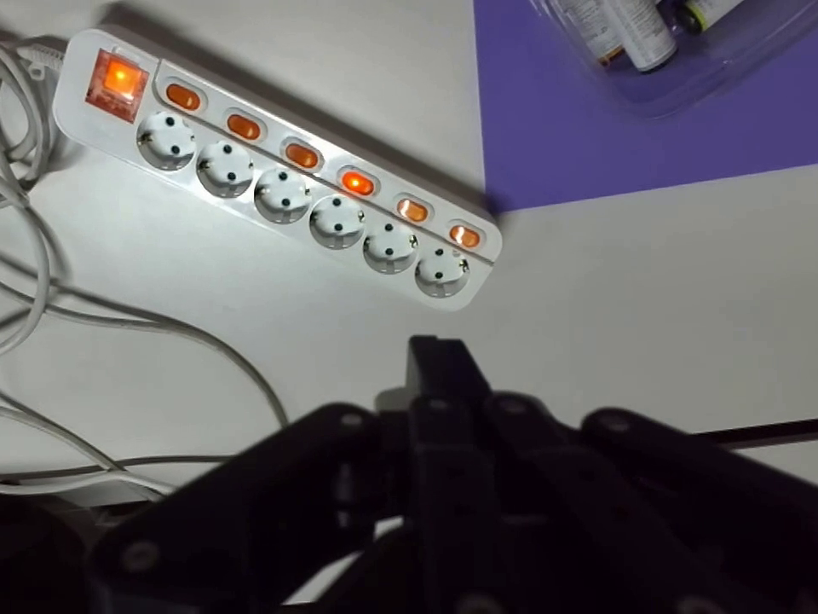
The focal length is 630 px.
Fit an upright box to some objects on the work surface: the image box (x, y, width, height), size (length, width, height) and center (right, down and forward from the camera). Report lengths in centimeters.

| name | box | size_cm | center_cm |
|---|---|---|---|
| white power strip | [54, 28, 448, 282] | [31.0, 8.0, 3.9] | [-8.2, -9.4, 43.1] |

